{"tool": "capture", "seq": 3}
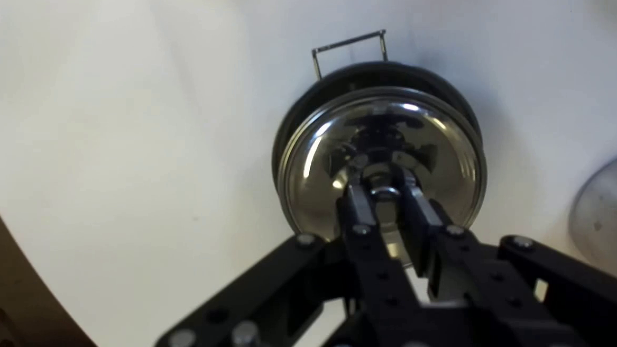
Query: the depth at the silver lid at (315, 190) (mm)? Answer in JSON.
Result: {"answer_mm": 181}
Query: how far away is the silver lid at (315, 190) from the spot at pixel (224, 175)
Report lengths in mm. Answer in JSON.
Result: {"answer_mm": 77}
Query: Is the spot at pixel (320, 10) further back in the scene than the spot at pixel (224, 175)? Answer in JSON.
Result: {"answer": false}
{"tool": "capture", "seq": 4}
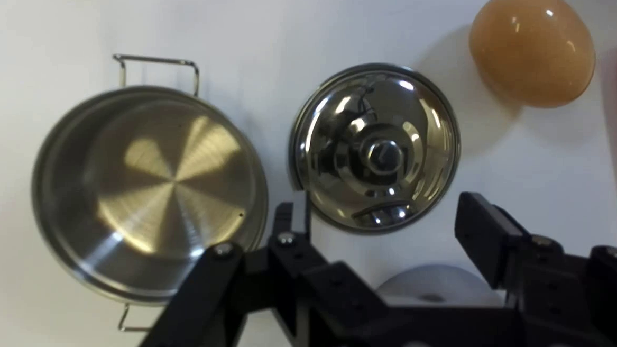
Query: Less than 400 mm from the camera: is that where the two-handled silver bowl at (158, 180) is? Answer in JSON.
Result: {"answer": true}
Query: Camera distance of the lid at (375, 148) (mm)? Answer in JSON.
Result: {"answer_mm": 172}
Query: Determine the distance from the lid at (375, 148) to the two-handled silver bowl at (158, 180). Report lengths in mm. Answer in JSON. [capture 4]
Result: {"answer_mm": 107}
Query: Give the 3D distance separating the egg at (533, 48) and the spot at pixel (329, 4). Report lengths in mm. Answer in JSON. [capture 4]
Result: {"answer_mm": 94}
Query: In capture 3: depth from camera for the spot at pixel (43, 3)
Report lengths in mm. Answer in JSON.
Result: {"answer_mm": 198}
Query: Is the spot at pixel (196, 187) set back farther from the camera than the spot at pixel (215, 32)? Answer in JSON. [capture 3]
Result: {"answer": true}
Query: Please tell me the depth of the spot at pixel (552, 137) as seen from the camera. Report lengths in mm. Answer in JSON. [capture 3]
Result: {"answer_mm": 209}
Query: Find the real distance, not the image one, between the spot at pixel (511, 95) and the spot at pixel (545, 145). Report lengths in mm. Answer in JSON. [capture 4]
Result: {"answer_mm": 51}
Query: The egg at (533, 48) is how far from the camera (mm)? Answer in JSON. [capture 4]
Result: {"answer_mm": 165}
